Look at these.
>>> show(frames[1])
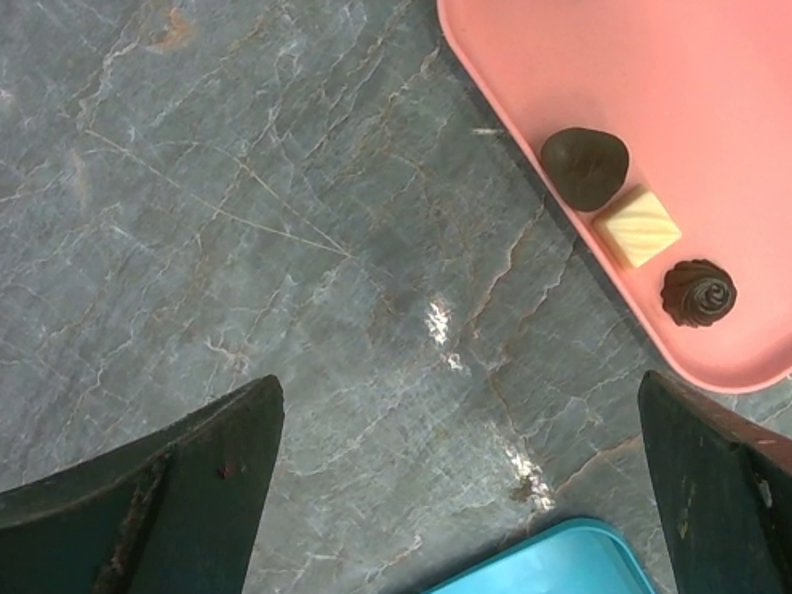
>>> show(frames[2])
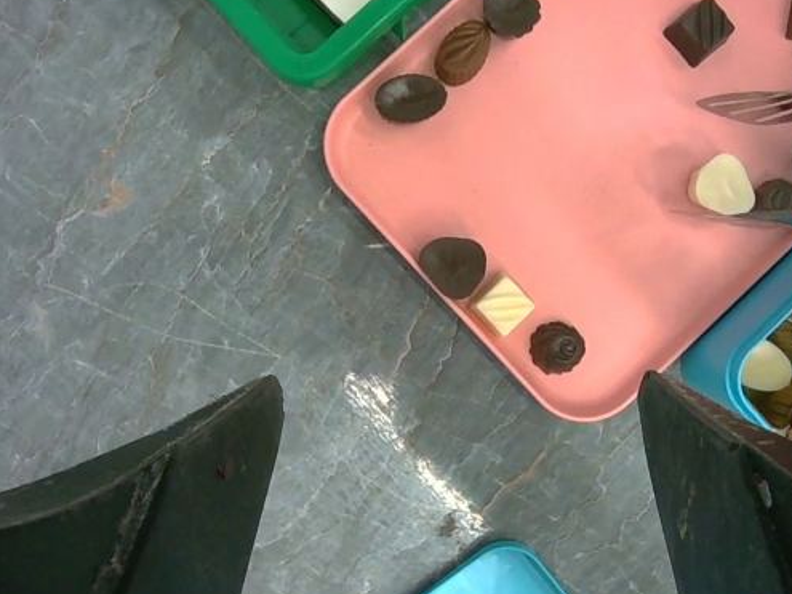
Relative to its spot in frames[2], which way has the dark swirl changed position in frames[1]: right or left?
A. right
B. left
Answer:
A. right
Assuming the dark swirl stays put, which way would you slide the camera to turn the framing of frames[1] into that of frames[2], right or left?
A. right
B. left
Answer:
A. right
